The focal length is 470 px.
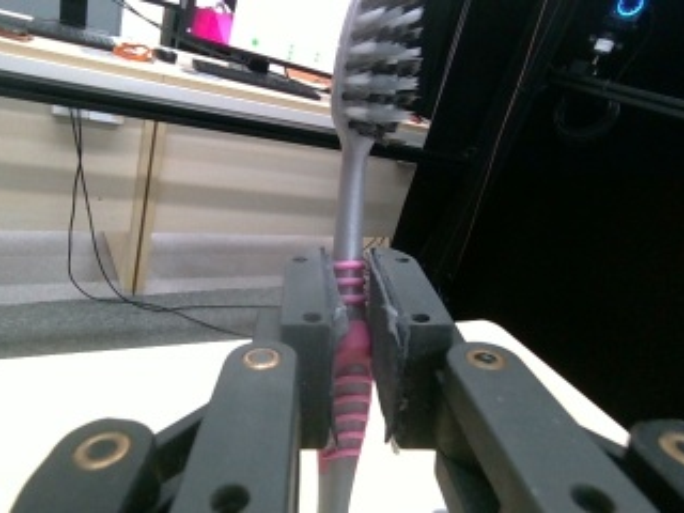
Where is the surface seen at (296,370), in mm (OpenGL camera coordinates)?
(-7, -17, -69)

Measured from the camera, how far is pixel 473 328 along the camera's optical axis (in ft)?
2.19

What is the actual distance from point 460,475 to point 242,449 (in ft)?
0.12

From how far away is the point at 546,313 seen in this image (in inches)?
55.54

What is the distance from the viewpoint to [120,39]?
56.03 inches

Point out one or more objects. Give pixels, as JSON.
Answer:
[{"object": "toothbrush", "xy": [362, 182]}]

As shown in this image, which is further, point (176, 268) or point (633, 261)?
point (176, 268)

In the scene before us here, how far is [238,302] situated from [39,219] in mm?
745

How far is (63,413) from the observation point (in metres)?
0.33

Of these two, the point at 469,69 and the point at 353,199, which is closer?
the point at 353,199

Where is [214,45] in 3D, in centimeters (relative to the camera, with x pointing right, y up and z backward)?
(-44.7, 73.8, -159.0)

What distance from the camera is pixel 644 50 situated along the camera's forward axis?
122.9 cm

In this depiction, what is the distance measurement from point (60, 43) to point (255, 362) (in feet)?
4.91

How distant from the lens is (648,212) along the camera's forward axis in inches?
47.57

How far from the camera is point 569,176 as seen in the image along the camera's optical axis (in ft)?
4.47

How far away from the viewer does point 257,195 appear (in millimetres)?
1620

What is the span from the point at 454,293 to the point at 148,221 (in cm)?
106.9

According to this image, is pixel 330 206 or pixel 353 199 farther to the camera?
pixel 330 206
